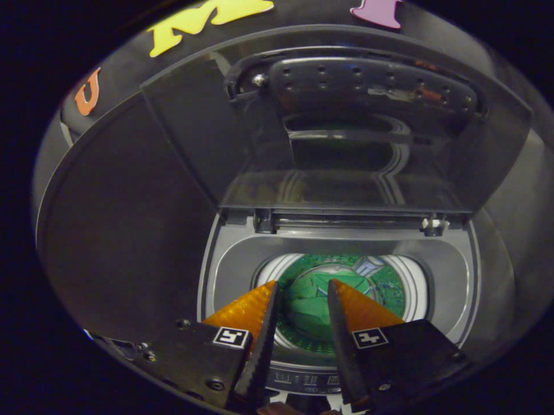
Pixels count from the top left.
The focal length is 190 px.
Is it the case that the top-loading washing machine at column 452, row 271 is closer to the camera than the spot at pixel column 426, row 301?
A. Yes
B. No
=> A
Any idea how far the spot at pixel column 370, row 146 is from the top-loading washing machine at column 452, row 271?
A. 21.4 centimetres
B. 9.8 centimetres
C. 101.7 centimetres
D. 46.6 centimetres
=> A
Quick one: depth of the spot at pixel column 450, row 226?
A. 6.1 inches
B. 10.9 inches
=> A
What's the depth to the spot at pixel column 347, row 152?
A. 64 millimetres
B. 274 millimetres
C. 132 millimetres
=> C
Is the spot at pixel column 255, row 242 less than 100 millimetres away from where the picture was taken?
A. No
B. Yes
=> A
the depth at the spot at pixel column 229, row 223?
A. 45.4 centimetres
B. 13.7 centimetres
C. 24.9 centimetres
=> C
